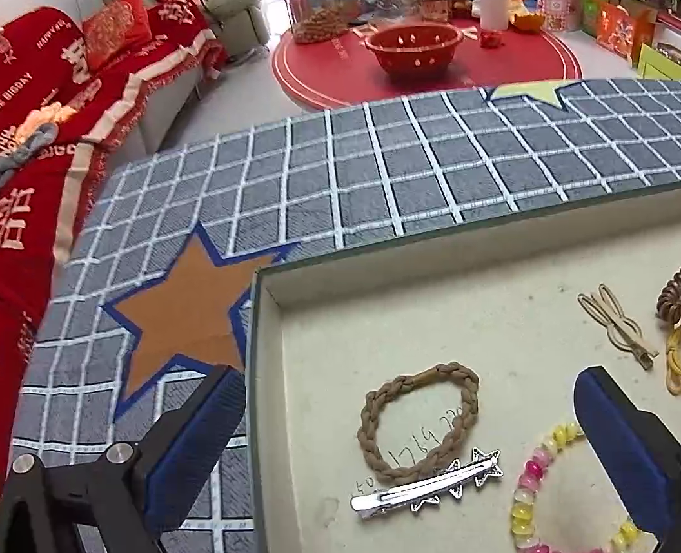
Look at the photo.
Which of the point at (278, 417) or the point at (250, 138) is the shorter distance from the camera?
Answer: Between the point at (278, 417) and the point at (250, 138), the one that comes first in depth is the point at (278, 417).
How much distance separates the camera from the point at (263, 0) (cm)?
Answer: The point at (263, 0) has a depth from the camera of 199.1 cm.
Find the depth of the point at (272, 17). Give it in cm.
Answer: The estimated depth of the point at (272, 17) from the camera is 297.6 cm.
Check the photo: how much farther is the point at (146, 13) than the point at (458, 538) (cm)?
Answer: Depth-wise, the point at (146, 13) exceeds the point at (458, 538) by 138.9 cm.
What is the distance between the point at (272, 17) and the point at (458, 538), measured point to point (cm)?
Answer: In the real scene, the point at (272, 17) and the point at (458, 538) are separated by 377.7 cm, point to point.
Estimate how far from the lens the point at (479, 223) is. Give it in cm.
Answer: Along the camera's viewing axis, the point at (479, 223) is 19.4 cm out.
